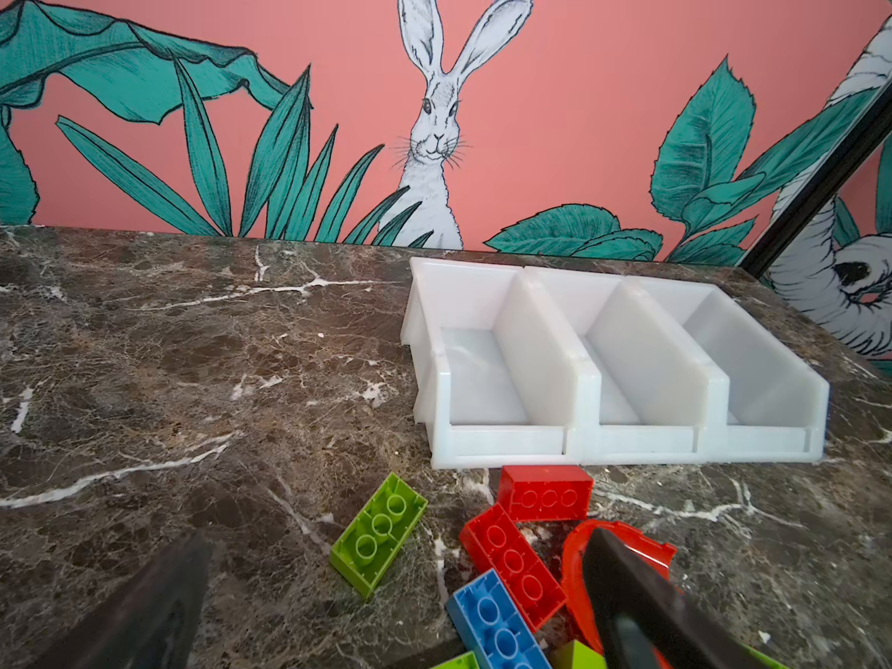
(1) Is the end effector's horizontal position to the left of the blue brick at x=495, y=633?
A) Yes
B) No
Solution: A)
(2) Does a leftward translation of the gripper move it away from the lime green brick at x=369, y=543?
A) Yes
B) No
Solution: B)
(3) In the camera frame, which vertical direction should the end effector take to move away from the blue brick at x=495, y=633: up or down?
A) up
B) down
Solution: A)
